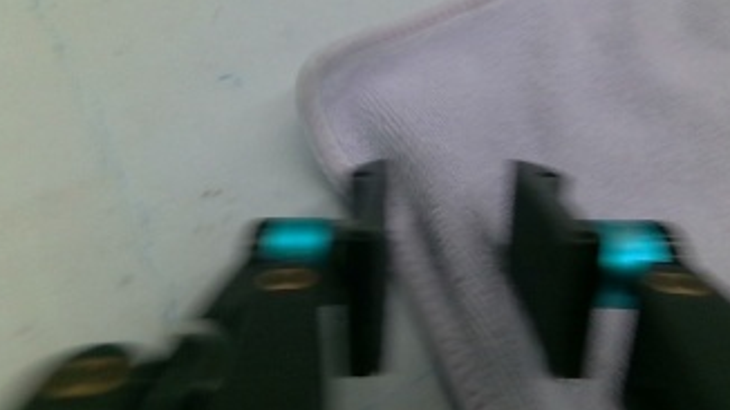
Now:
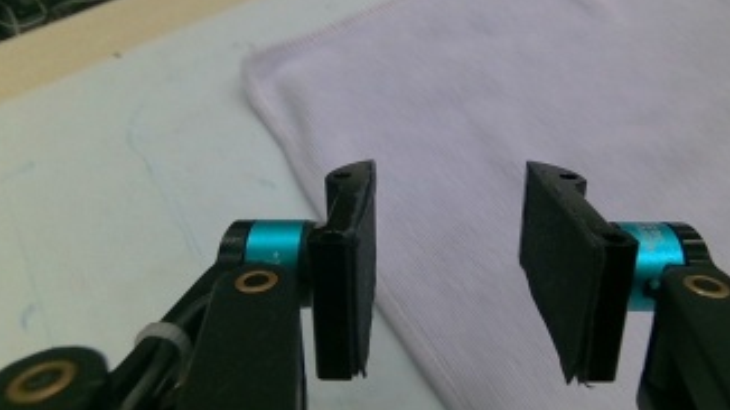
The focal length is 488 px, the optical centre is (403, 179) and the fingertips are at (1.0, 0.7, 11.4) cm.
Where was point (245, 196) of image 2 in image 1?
[196, 93]
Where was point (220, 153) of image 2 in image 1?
[166, 31]
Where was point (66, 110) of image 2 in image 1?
out of view
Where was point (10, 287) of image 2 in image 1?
out of view
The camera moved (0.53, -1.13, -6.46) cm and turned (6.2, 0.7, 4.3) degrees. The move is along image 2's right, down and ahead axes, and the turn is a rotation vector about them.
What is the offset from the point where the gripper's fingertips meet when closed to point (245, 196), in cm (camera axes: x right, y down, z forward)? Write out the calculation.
Same point in image 1: (196, 93)
Lens distortion: small
Without the rotation = (196, 93) rotated by (-6.2, -0.7, -4.3) degrees = (187, 162)
Parallax in x = 187 - 245 = -58 px
Pixels from centre = 187 - 403 = -216 px
Depth = (focal length × move right - pixels from centre × move ahead) / parallax = (488 × 0.53 - (-216) × (-6.46)) / (-58) = (258.64 - 1395.36) / (-58) = -1136.72 / (-58) = 19.6 cm
Right of the camera = (x - centre x) × depth / focal length = (245 - 403) × 19.6 / 488 = -6.3 cm
Down from the camera = (y - centre y) × depth / focal length = (196 - 179) × 19.6 / 488 = 0.7 cm
Offset = (right, down, depth) - fingertips = (-6.3, 0.7, 19.6) - (1.0, 0.7, 11.4) = (-7.3, 0.0, 8.2) cm
Would the fingertips close on that exact spot? no
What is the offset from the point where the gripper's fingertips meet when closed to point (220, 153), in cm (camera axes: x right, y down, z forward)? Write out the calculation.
Same point in image 1: (166, 31)
Lens distortion: small
Without the rotation = (166, 31) rotated by (-6.2, -0.7, -4.3) degrees = (156, 104)
Parallax in x = 156 - 220 = -64 px
Pixels from centre = 156 - 403 = -247 px
Depth = (focal length × move right - pixels from centre × move ahead) / parallax = (488 × 0.53 - (-247) × (-6.46)) / (-64) = (258.64 - 1595.62) / (-64) = -1336.98 / (-64) = 20.9 cm
Right of the camera = (x - centre x) × depth / focal length = (220 - 403) × 20.9 / 488 = -7.8 cm
Down from the camera = (y - centre y) × depth / focal length = (153 - 179) × 20.9 / 488 = -1.1 cm
Offset = (right, down, depth) - fingertips = (-7.8, -1.1, 20.9) - (1.0, 0.7, 11.4) = (-8.8, -1.8, 9.5) cm
Would the fingertips close on that exact spot? no
